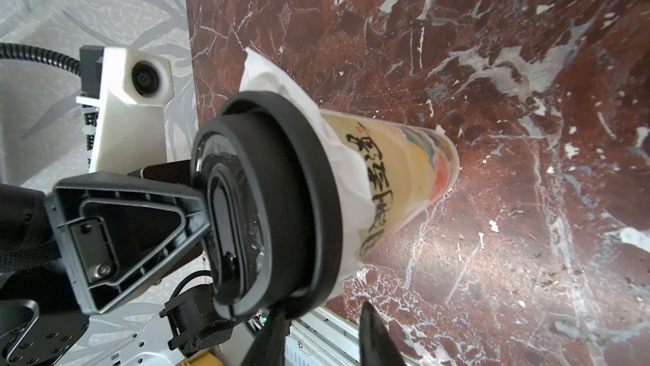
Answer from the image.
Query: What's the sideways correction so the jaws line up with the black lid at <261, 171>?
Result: left by 19 mm
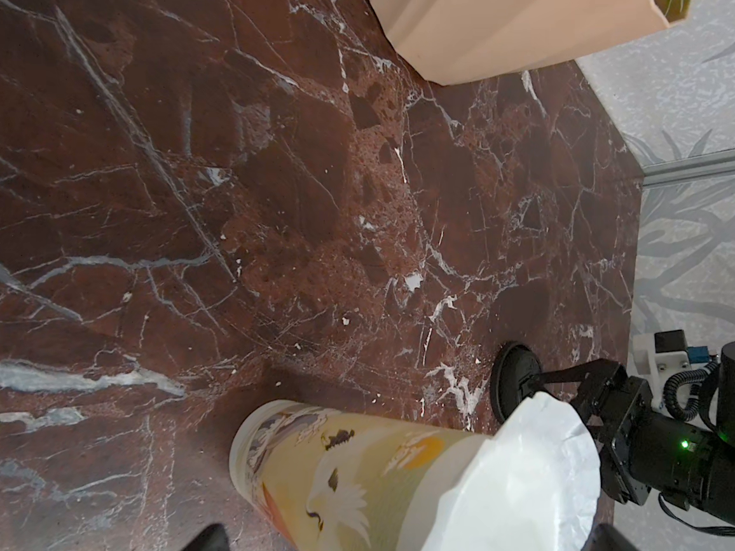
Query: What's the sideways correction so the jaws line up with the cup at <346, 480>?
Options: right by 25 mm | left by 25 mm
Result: left by 25 mm
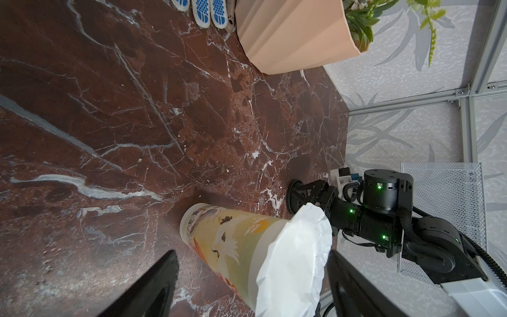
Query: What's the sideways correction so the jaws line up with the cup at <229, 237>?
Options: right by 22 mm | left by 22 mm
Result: left by 22 mm
